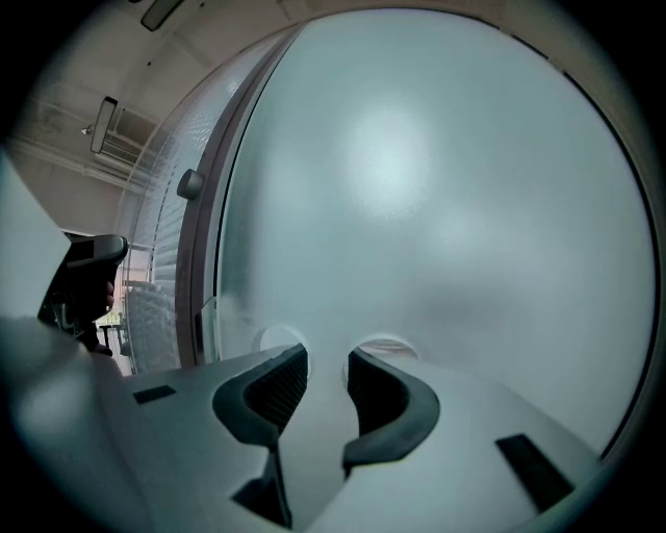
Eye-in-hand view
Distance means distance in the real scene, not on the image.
The vector from point column 206, row 250 to point column 203, row 256 has a length of 7 mm.
The estimated depth of point column 188, row 236 from the camera is 123 mm.
Checking point column 296, row 173 against point column 203, row 256, the farther from the camera turns out to be point column 296, row 173.
The depth of point column 206, row 250 is 117 mm.
